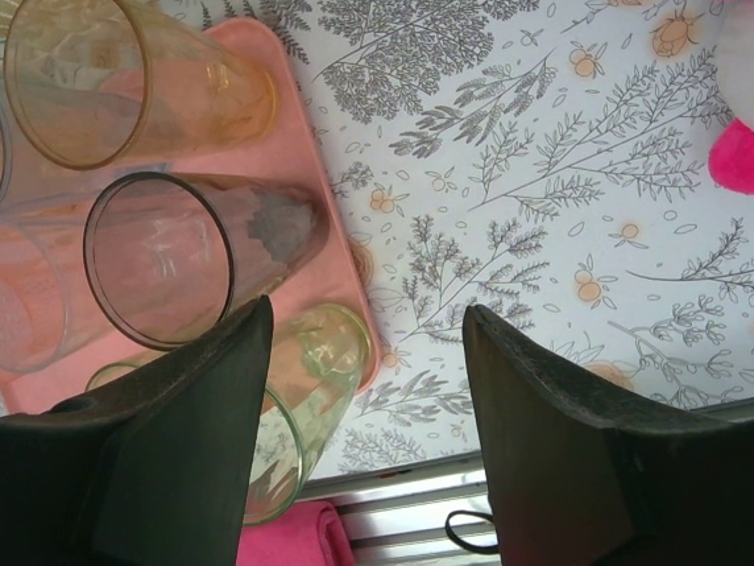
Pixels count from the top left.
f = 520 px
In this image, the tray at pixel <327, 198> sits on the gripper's left.
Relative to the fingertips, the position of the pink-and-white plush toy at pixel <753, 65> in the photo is higher.
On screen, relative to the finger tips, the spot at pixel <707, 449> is lower.
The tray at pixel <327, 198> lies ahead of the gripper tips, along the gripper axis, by 0.17 m.
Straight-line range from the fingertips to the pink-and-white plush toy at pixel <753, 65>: 0.21 m.
